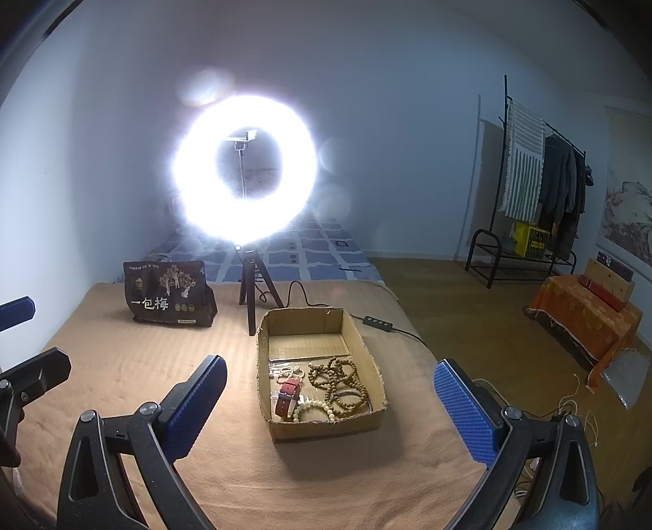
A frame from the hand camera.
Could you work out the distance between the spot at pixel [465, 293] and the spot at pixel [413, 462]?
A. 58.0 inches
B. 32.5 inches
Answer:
A. 58.0 inches
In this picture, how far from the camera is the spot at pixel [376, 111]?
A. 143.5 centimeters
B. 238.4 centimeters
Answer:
A. 143.5 centimeters
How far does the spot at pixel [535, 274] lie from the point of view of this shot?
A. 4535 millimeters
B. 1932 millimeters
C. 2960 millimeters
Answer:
B. 1932 millimeters
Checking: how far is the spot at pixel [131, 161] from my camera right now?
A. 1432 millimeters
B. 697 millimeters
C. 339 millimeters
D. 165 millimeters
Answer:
B. 697 millimeters
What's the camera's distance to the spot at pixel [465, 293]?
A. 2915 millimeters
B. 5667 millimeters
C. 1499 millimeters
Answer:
C. 1499 millimeters
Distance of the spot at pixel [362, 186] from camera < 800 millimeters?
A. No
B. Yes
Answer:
A. No
